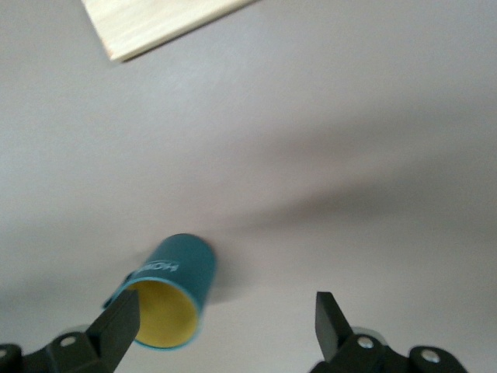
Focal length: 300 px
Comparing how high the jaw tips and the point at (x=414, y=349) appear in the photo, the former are higher.
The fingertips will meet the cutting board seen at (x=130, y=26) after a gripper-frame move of 9.9 cm left, 19.4 cm up and 13.6 cm forward.
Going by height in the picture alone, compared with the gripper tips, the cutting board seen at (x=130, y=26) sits higher.
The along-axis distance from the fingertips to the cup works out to 8.3 cm.
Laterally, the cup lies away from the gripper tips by 5.2 cm left.
